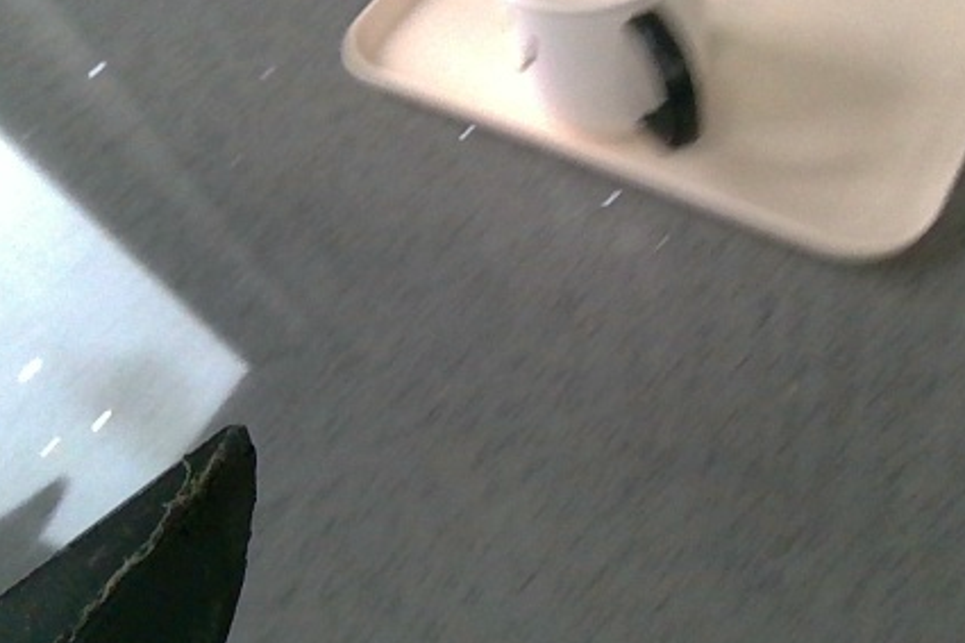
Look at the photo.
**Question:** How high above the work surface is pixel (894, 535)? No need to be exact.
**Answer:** Its height is 0 millimetres.

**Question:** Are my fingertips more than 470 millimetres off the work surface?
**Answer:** no

